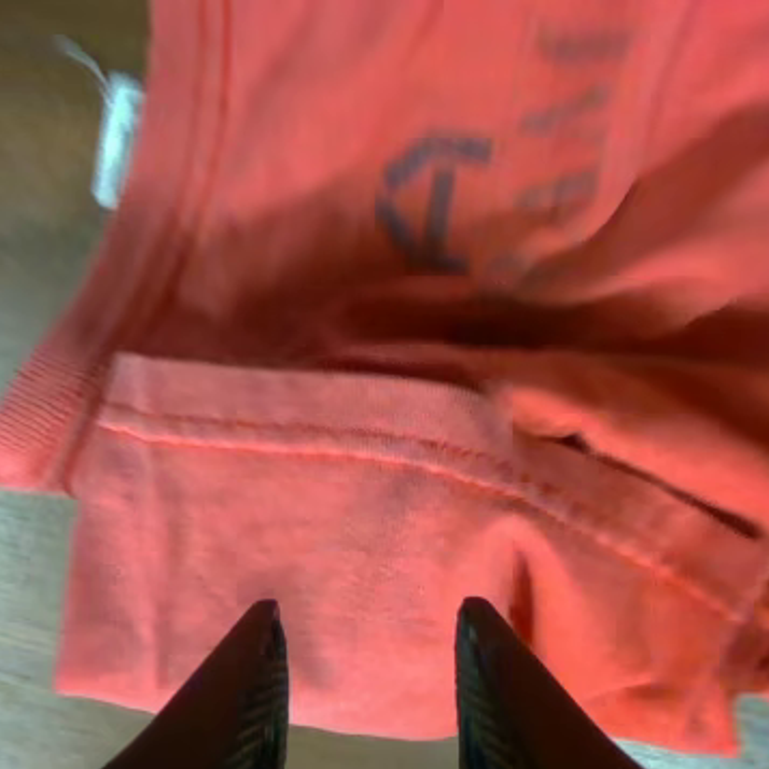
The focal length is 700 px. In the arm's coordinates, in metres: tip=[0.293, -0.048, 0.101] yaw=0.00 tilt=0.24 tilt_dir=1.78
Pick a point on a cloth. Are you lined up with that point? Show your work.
Cloth: pixel (558, 330)
Spot straight below the gripper: (393, 421)
Gap right in the picture ≈ 0.044 m
Gap up in the picture ≈ 0.029 m
Picture right, in the arm's axes = (cos(yaw), sin(yaw)) = (cos(0.00), sin(0.00)) = (1.000, 0.000)
Picture up, in the arm's axes = (-sin(yaw), cos(yaw)) = (0.000, 1.000)
Move = gap right * picture right + gap up * picture up = 0.044 * (1.000, 0.000) + 0.029 * (0.000, 1.000) = (0.044, 0.029) m
Goal = tip + move = (0.293, -0.048) + (0.044, 0.029) = (0.337, -0.019) m
Length of the move = sqrt(0.044^2 + 0.029^2) = 0.053 m
Lined up (within 0.02 m)? 0.053 >= 0.02, so no
